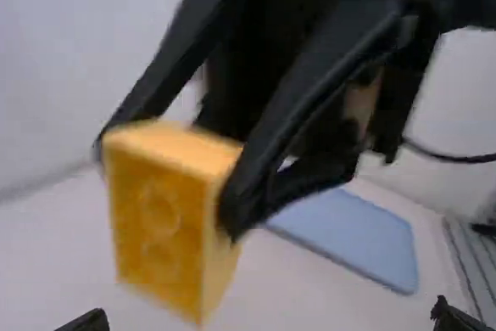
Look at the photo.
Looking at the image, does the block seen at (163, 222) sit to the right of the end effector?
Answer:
no
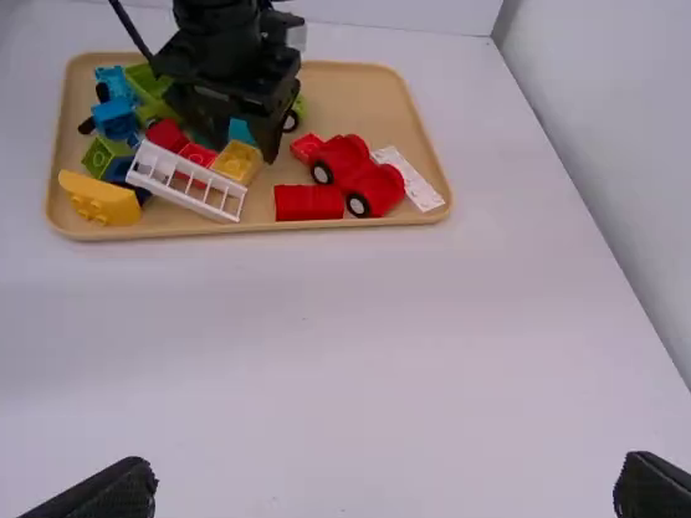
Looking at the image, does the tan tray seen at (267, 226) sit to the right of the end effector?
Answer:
no
